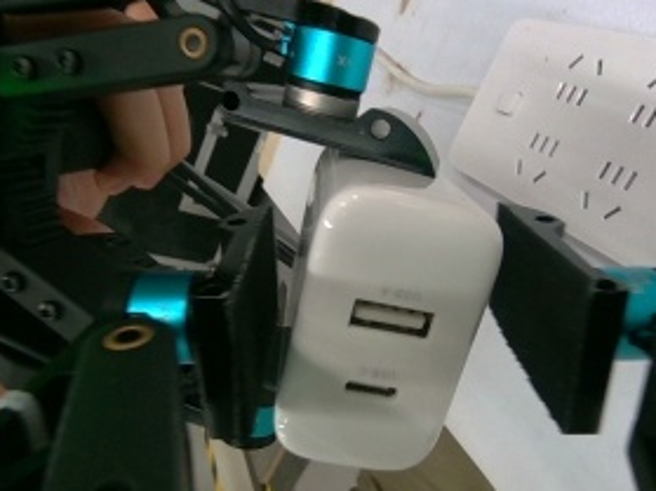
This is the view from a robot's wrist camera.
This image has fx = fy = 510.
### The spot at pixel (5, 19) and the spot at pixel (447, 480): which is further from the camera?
the spot at pixel (447, 480)

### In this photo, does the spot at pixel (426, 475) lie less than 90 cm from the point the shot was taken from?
yes

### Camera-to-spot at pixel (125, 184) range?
approximately 16.7 cm

